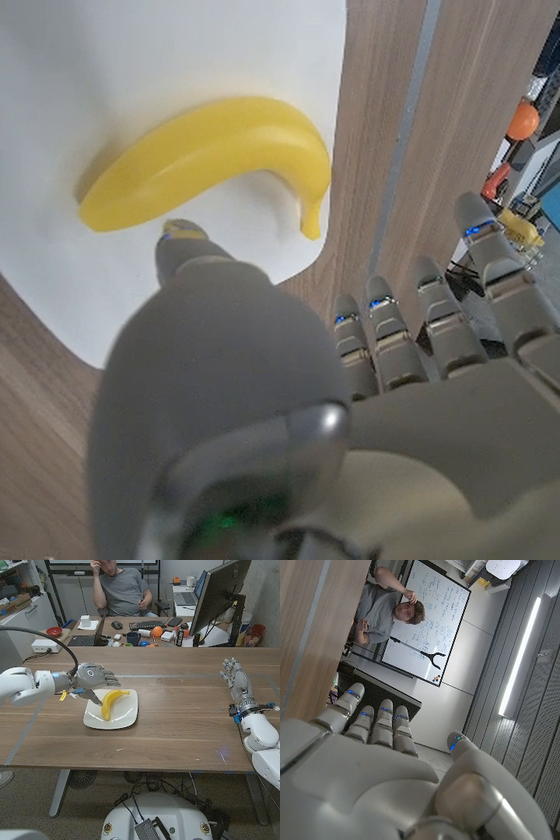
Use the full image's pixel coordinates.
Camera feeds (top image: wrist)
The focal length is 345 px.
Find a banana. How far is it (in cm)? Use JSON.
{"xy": [209, 159], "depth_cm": 17.9}
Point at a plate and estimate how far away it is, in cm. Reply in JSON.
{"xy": [11, 93], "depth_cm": 12.9}
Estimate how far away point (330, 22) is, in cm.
19.8
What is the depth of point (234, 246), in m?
0.27
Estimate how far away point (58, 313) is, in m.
0.19
